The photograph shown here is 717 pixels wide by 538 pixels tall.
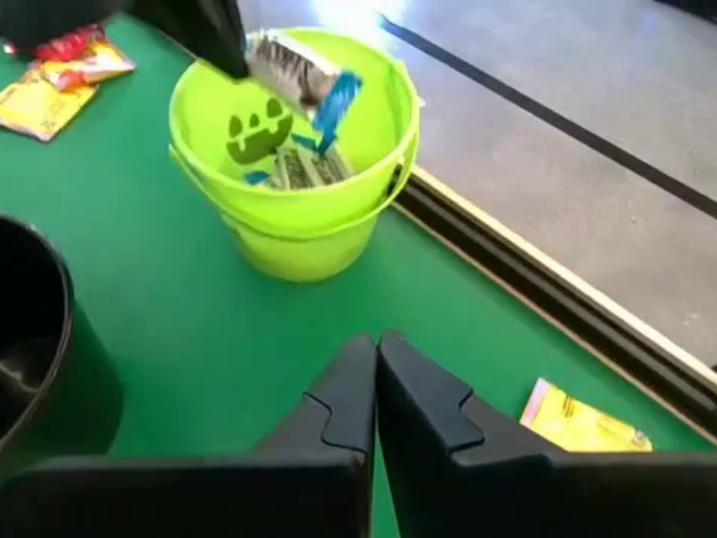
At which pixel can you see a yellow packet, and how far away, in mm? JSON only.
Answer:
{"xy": [586, 423], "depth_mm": 304}

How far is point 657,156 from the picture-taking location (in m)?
1.717

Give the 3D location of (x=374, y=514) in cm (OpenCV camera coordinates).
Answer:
(0.9, 14.0, 27.6)

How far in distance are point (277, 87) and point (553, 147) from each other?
5.392 ft

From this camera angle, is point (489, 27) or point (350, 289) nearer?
point (350, 289)

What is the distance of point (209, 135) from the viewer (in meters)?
0.319

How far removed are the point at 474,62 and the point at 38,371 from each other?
197.4cm

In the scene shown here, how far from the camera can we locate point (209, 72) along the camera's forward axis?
305 mm

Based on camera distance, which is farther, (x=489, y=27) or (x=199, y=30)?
(x=489, y=27)

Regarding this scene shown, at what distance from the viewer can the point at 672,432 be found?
0.314 meters

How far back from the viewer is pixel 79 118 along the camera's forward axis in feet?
1.410

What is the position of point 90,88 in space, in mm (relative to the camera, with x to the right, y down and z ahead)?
(-254, -170, 443)

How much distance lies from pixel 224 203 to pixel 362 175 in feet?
0.260

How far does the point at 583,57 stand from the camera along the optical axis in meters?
2.005

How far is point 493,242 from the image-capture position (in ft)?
1.211

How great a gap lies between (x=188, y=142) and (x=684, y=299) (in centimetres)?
152.2

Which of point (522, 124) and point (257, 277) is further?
point (522, 124)

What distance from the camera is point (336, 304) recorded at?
347mm

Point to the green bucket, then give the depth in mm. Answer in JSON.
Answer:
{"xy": [296, 150], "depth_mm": 368}
